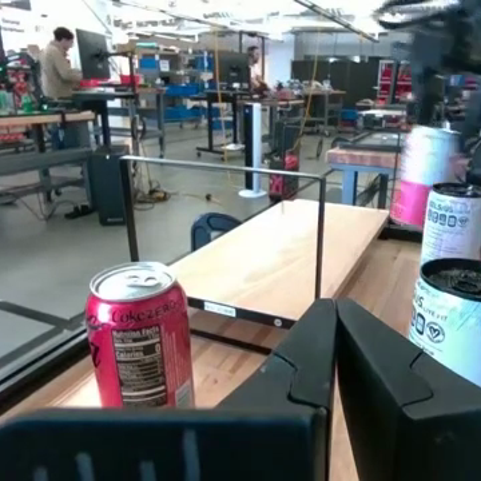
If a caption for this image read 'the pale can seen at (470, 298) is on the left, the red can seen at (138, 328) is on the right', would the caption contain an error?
yes
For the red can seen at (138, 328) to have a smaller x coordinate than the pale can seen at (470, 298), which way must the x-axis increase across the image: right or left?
right
